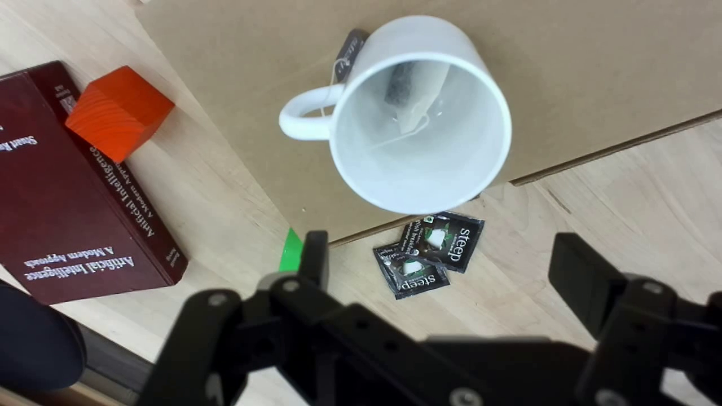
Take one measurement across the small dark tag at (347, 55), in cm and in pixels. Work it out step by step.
Real size ~ 2.9 cm
Opposite edges: (336, 77), (361, 30)
Size in the image = sqrt((361 - 336)**2 + (77 - 30)**2) = 53 px
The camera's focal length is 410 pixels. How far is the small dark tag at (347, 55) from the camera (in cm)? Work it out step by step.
Distance from the camera = focal length * real size / size in the image = 410 * 2.9 / 53 = 22.4 cm
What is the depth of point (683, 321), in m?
0.109
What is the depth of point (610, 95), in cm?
25.4
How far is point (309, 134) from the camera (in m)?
0.201
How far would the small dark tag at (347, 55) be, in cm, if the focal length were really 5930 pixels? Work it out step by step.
Distance from the camera = focal length * real size / size in the image = 5930 * 2.9 / 53 = 324.5 cm
